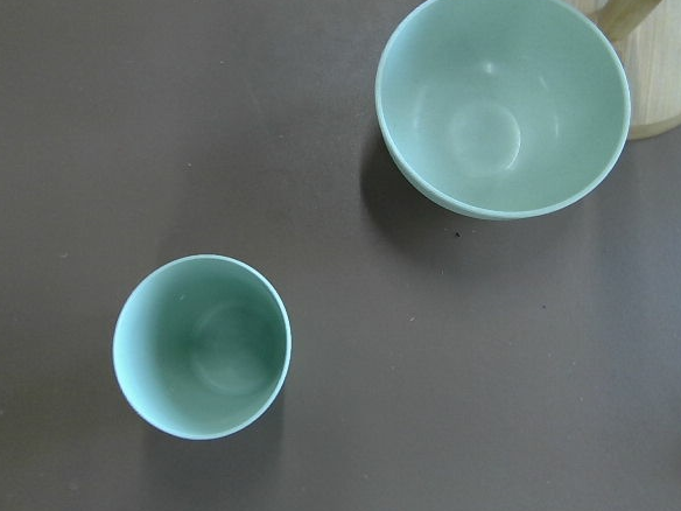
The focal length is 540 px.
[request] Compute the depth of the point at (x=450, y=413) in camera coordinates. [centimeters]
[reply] 30.5
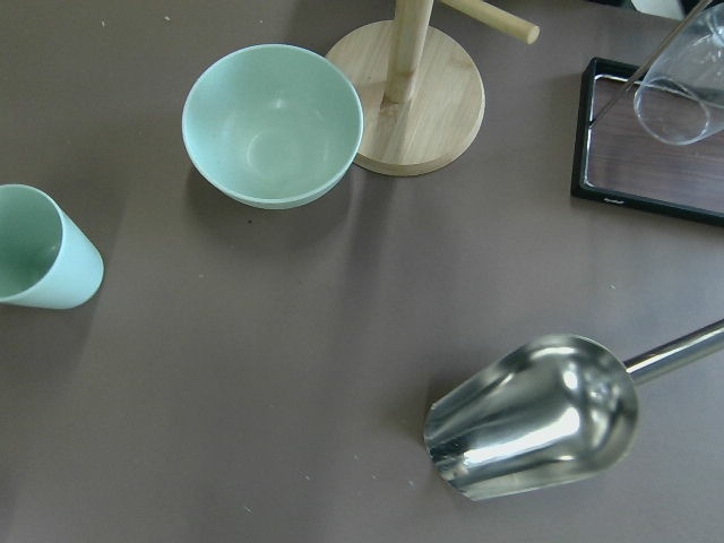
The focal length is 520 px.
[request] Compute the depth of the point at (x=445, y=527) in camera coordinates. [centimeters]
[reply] 37.2
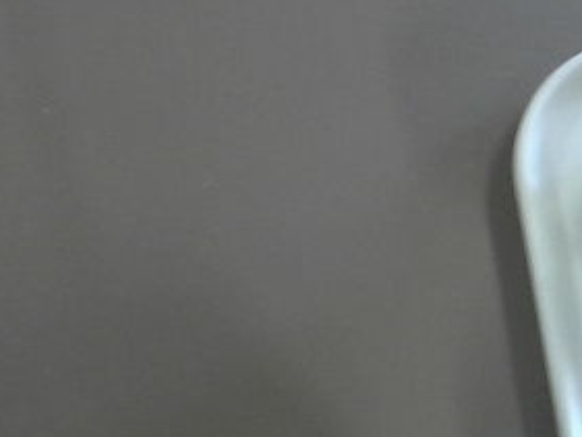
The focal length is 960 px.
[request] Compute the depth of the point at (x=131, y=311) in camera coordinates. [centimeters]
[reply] 27.1
